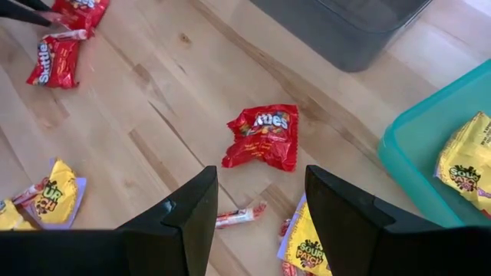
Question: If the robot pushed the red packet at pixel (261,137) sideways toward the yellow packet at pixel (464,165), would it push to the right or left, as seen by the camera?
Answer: Right

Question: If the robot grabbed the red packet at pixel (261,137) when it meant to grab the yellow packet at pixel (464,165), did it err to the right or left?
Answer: Left

